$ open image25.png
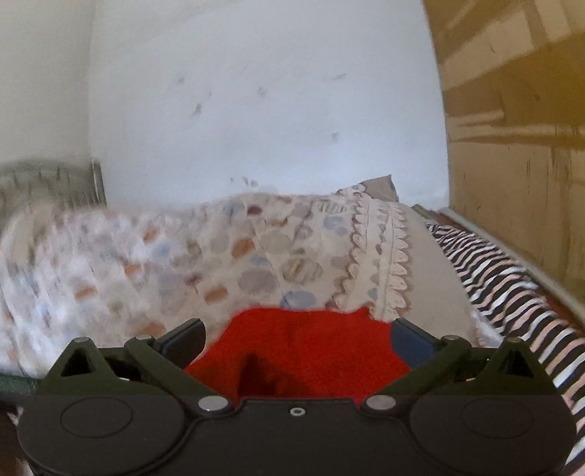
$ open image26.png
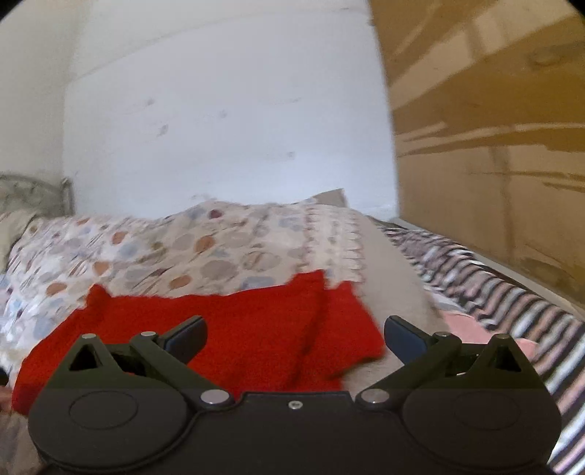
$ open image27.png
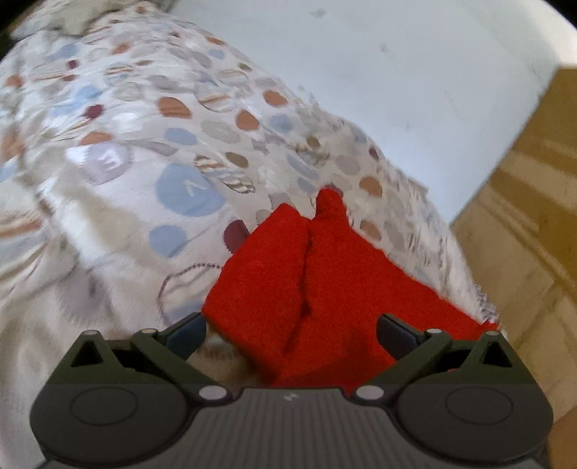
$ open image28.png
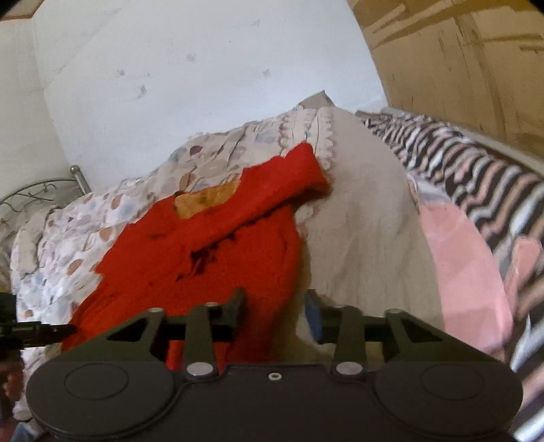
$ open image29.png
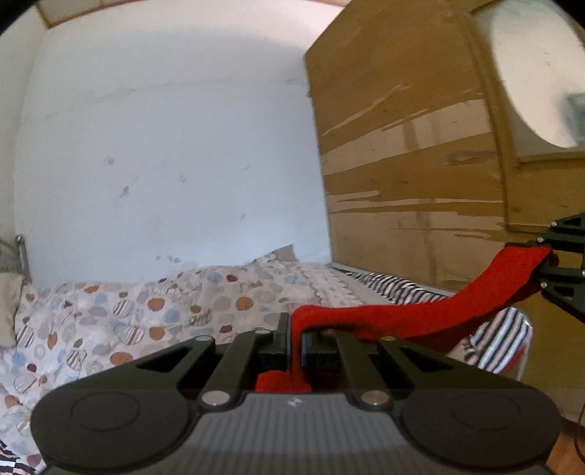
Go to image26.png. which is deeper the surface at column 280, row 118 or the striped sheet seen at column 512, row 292 the surface at column 280, row 118
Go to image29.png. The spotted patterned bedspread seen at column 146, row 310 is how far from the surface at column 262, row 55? 196.3 cm
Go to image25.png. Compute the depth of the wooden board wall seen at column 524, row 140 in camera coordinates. 61.3 cm
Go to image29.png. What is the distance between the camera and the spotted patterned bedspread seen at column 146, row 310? 75.3 cm
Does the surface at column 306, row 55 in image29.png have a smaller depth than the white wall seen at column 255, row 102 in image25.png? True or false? false
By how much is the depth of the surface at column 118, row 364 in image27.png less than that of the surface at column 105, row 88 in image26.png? 129.0 cm
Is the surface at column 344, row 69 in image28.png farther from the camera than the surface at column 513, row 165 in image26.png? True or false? true
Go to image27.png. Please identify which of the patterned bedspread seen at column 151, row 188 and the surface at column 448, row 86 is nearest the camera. the patterned bedspread seen at column 151, row 188
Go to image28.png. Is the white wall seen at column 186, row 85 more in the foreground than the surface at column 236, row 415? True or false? false
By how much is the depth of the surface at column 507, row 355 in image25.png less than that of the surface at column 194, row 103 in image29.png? 150.8 cm
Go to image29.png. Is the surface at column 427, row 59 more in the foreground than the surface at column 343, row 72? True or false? true
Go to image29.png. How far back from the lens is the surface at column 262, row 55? 168.8 cm
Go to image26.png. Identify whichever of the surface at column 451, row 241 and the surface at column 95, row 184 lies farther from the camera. the surface at column 95, row 184
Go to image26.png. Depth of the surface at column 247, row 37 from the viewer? 130.3 cm
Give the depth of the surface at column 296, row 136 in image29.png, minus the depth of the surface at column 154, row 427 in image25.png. 181.0 cm
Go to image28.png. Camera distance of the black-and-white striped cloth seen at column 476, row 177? 25.5 cm
